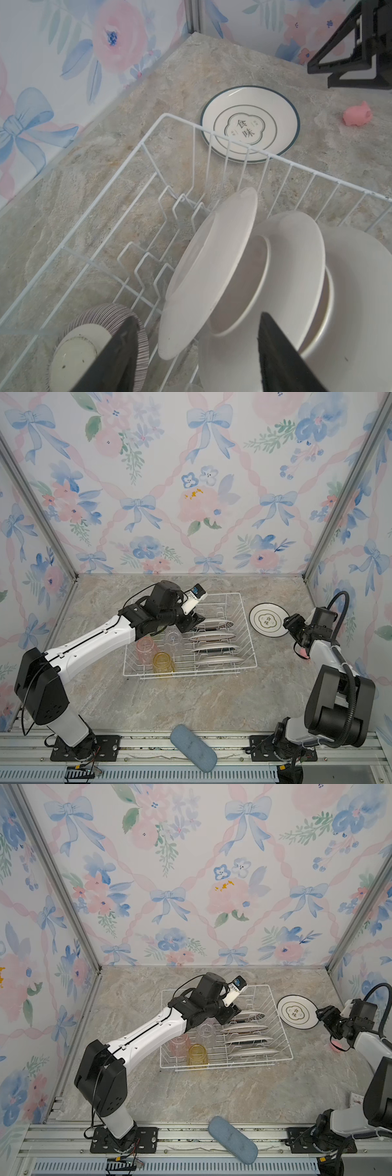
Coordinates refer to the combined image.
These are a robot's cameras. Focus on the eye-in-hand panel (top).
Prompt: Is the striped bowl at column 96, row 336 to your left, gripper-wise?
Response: yes

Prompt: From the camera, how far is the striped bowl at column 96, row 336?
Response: 227 millimeters

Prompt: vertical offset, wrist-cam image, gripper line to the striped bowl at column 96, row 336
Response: down: 130 millimeters

